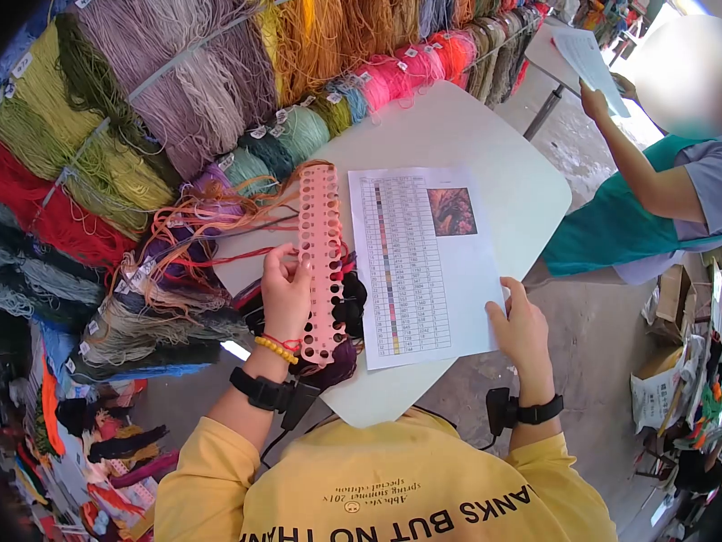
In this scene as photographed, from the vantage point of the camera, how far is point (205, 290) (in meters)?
0.448

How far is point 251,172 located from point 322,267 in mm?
172

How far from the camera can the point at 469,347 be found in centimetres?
36.6

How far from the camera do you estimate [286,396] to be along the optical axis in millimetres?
302

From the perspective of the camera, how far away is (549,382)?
27.8cm

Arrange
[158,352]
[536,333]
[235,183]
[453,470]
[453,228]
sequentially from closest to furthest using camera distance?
[453,470] < [536,333] < [235,183] < [453,228] < [158,352]

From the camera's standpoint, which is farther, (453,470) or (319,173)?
(319,173)

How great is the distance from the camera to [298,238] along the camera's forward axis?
1.257 feet

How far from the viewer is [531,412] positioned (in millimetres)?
274

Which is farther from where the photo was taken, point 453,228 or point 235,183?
point 453,228

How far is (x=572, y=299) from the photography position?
145.3cm

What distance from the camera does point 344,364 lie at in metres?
0.323

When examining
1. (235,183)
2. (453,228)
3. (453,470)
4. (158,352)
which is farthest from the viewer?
(158,352)

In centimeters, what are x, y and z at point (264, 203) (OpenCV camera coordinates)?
(-14.9, -10.6, 40.6)

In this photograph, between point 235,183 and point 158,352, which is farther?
point 158,352

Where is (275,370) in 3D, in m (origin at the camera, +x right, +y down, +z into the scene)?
(-0.096, 0.110, 0.287)

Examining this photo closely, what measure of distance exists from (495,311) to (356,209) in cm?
25.0

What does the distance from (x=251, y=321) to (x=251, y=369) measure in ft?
0.359

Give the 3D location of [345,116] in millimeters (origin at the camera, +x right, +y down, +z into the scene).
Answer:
(-27, -257, 413)

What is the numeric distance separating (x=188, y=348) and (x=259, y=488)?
588 mm

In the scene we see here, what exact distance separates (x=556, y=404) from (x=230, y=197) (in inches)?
20.92

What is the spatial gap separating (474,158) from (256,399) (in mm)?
484

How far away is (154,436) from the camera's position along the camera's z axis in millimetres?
787
